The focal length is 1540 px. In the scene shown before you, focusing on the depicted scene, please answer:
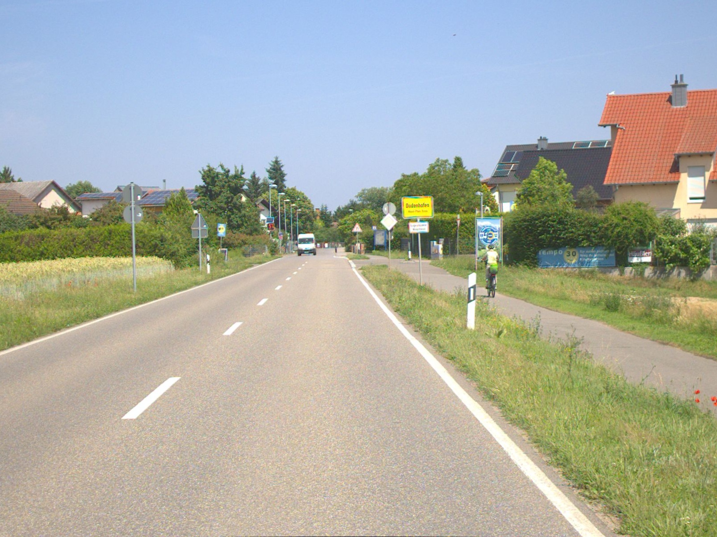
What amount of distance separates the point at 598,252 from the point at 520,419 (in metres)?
63.4

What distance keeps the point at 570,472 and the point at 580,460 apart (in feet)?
0.33

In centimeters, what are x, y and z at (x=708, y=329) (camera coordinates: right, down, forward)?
(695, 121, 3055)

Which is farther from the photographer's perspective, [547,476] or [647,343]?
[647,343]

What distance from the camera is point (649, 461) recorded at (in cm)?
977

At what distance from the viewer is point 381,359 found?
1945cm

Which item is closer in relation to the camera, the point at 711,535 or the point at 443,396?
the point at 711,535

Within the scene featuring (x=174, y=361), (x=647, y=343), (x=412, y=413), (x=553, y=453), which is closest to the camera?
(x=553, y=453)

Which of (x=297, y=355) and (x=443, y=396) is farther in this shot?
(x=297, y=355)

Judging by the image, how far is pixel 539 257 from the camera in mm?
76576

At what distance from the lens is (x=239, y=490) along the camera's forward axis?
9.32 metres

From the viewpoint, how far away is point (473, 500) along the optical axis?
29.5 feet

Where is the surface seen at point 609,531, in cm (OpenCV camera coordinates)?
(130, 135, 795)

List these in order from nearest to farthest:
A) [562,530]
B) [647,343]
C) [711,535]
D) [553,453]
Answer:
1. [711,535]
2. [562,530]
3. [553,453]
4. [647,343]

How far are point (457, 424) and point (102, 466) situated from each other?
135 inches

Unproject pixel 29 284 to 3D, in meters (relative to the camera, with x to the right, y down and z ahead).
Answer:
(-8.50, 0.42, 39.59)

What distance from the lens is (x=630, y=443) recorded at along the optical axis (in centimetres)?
1063

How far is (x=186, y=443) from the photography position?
11.5 meters

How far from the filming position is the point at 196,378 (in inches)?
662

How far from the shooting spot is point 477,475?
9917 mm

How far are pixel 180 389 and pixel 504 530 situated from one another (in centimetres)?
807

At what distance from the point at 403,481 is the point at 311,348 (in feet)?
38.5

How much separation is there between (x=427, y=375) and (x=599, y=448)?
701 centimetres
